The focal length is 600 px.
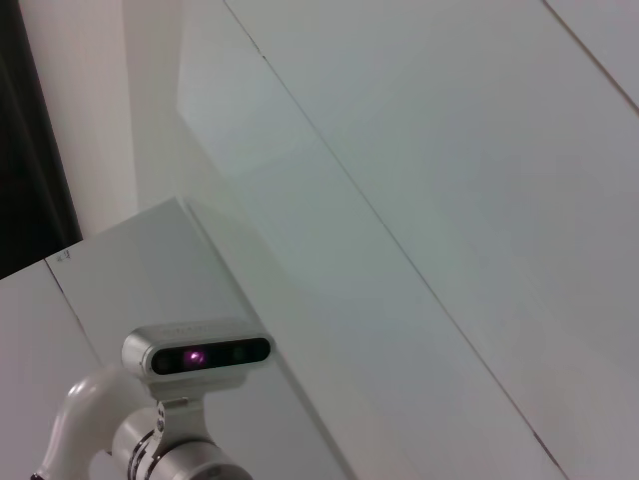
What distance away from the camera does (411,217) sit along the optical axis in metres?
0.750

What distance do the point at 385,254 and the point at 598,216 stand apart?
0.346 metres

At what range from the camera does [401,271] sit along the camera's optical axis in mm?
825

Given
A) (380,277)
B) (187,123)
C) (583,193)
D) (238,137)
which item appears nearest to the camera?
(583,193)

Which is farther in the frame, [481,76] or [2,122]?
[2,122]

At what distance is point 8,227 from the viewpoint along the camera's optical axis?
4.418 metres

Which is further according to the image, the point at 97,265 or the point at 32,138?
the point at 32,138

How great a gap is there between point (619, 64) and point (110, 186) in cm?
228.4

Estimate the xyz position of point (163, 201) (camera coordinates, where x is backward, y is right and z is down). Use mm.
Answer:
(-1863, -501, -126)

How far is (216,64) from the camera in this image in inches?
39.94

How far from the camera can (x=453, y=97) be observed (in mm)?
603

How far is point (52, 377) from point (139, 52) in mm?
805

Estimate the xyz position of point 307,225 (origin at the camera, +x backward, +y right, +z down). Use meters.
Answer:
(-1.001, -0.032, -0.028)

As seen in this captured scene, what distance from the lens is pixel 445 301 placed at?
771mm

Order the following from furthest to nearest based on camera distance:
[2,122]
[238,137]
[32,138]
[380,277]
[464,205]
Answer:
[2,122] > [32,138] > [238,137] > [380,277] > [464,205]

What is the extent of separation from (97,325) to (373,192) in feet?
3.371

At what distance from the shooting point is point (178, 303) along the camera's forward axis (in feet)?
5.225

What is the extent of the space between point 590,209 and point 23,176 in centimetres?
442.3

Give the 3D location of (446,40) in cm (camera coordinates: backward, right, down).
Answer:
(-57.8, 11.5, -19.2)

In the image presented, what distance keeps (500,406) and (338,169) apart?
0.377 meters

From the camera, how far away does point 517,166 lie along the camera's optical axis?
57.6 cm

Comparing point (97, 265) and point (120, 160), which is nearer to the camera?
point (97, 265)

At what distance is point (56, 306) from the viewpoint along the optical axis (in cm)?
155.4
